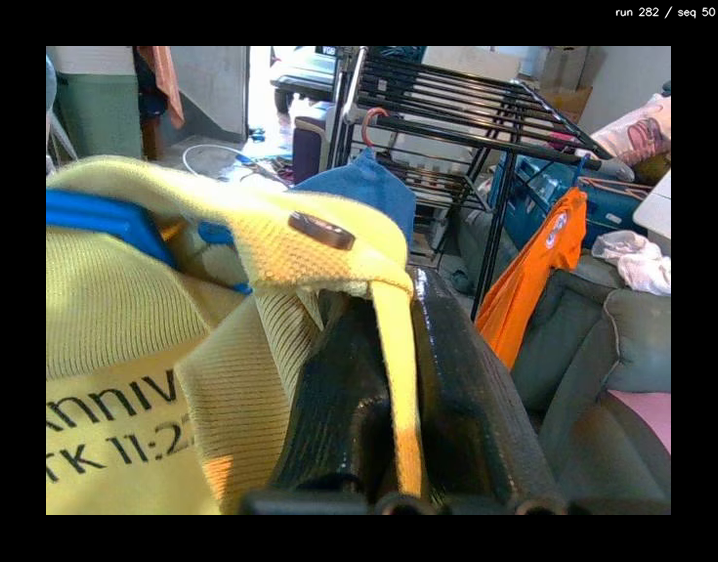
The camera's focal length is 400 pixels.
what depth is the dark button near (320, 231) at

~65mm.

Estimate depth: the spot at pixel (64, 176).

~101mm.

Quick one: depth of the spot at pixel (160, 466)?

~134mm.

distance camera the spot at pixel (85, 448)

~131mm.

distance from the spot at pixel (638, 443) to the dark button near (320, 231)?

~938mm.

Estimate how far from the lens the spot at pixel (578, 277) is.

~1059mm.

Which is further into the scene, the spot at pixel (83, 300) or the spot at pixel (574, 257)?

The spot at pixel (574, 257).

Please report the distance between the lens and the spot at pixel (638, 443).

~755mm.

